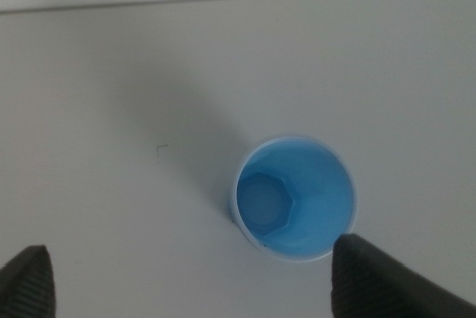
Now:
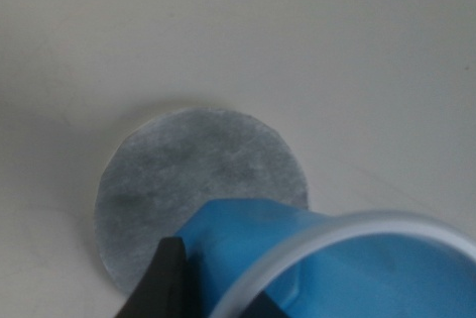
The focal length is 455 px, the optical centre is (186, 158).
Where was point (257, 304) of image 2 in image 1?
on the gripper
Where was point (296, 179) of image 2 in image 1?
out of view
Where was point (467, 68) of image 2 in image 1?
out of view
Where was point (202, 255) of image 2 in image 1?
on the gripper
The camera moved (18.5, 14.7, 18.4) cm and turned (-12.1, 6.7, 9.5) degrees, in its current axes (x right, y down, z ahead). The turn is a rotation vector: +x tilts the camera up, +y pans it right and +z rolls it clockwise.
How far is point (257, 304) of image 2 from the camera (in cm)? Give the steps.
Match in image 1: it moves with the camera, so can't triangulate
Estimated depth ≈ 8.3 cm
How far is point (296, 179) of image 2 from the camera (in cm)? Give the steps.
Match in image 1: out of view, so can't triangulate
Estimated depth ≈ 18.8 cm
